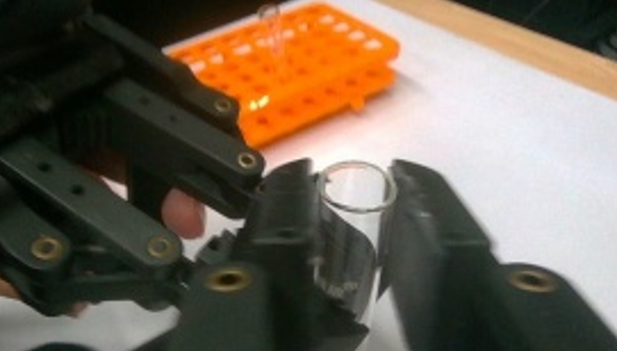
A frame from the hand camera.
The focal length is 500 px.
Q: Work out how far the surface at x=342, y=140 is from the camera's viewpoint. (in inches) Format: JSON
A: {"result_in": 15.6}
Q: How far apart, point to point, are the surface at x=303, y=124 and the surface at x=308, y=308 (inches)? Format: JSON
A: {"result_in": 12.7}
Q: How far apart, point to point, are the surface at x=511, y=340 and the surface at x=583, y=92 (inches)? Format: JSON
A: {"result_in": 16.9}
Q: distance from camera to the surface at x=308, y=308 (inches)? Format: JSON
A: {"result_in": 3.1}
